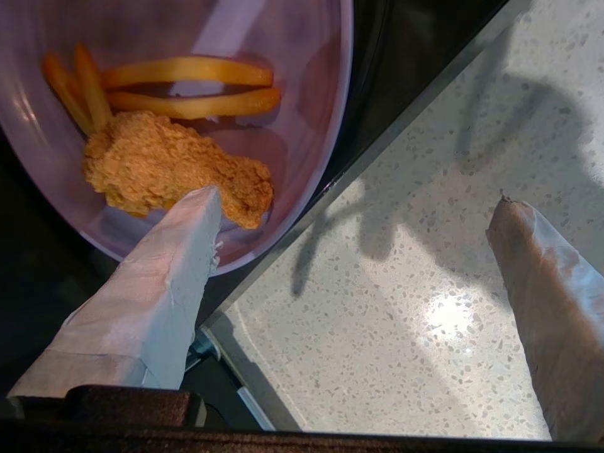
How much distance separates the camera from the spot at (157, 366)? [centimetres] 7.9 cm
What's the camera depth reading for the spot at (274, 413)? [centimetres] 29.0 cm
From this vantage point, how far off is the spot at (455, 224)? [centimetres] 19.2 cm
